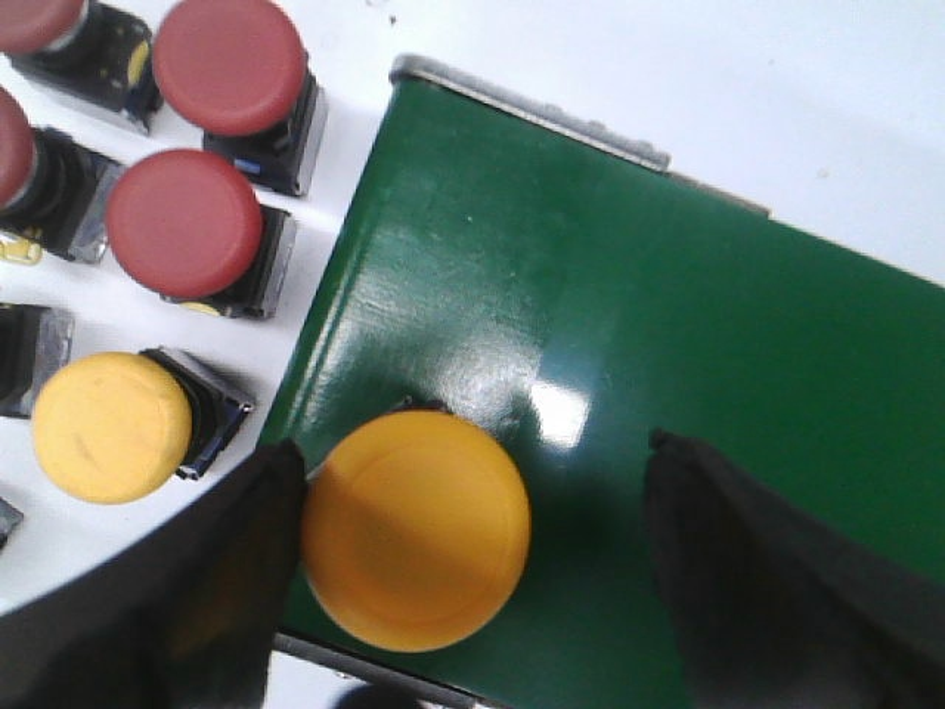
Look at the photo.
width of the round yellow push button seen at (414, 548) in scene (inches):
1.6
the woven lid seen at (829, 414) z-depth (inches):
Not visible
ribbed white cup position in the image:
Ribbed white cup not found
